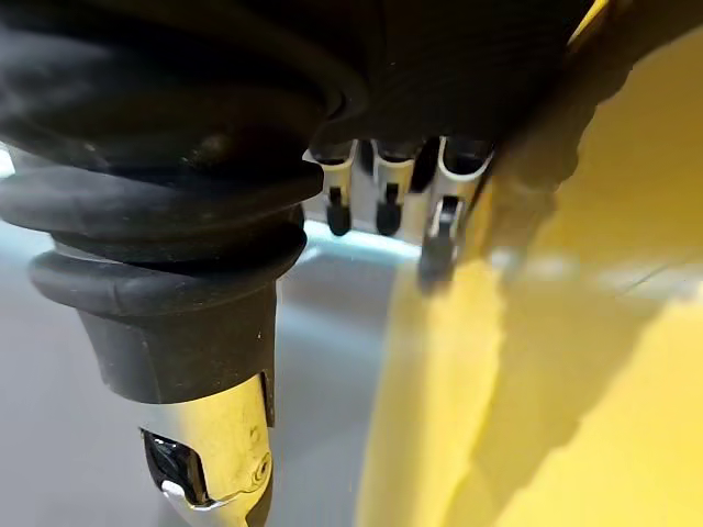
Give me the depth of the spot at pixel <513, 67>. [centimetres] 8.1 cm
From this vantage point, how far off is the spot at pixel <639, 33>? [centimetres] 9.5 cm
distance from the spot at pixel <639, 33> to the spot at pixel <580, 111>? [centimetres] 2.7 cm
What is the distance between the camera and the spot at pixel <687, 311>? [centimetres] 8.3 cm
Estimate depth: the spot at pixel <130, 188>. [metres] 0.050 m
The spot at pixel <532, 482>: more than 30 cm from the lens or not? no
